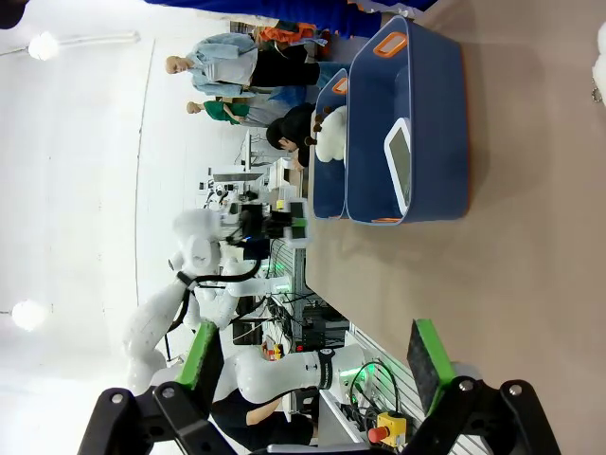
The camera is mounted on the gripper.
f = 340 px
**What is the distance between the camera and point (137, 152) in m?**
4.04 m

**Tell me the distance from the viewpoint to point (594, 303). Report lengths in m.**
0.22 m

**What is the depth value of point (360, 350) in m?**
1.03 m

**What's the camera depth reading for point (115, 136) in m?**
3.91 m

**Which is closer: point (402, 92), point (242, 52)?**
point (402, 92)

